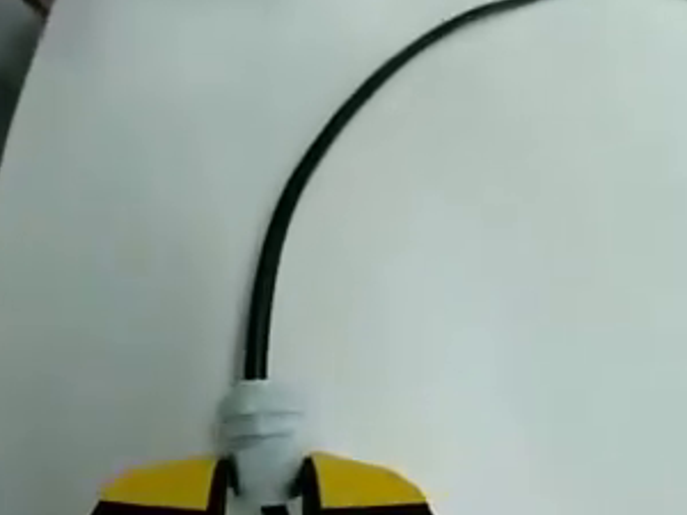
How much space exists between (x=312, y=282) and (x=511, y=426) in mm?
82

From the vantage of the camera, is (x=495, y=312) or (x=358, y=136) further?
(x=358, y=136)

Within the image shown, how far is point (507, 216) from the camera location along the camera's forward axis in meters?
0.177

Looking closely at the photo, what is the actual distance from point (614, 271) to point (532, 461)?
80 mm

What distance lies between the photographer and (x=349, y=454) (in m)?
0.136

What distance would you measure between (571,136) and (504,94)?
36 millimetres

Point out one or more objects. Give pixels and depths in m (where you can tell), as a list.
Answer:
- gland (266, 424): 0.114 m
- cable (291, 184)

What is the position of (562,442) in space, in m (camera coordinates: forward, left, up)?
(0.141, -0.075, -0.061)

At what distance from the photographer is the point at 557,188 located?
185 mm

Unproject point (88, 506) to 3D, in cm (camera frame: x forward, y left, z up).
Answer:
(11.9, 7.3, -7.9)

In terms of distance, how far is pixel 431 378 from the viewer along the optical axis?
14.8 cm

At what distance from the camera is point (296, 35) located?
0.214m

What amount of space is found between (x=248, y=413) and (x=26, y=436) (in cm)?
8.0

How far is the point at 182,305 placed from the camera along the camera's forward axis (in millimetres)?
152

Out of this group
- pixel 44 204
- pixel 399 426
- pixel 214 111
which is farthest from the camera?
pixel 214 111

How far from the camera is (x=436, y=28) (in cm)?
21.8

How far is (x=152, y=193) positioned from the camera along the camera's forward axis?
169 mm

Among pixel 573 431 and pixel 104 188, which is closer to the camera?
pixel 573 431
